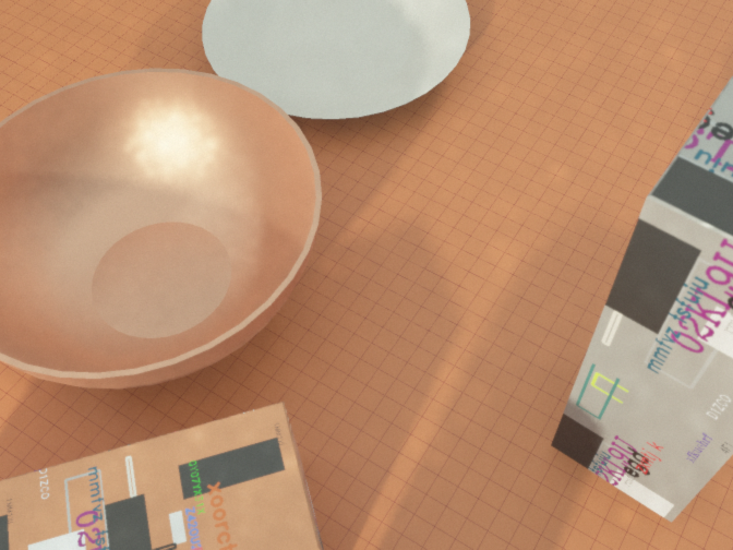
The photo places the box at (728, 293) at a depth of 10.2 inches.
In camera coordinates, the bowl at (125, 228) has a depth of 20.0 inches.
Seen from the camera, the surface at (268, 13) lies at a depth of 23.9 inches.
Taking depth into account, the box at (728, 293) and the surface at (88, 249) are 14.5 inches apart.
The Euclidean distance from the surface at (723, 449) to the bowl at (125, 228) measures 14.0 inches.
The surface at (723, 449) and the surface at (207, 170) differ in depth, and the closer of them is the surface at (723, 449).
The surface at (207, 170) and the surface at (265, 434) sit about 8.1 inches from each other.
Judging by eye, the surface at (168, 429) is 17.3 inches from the camera.
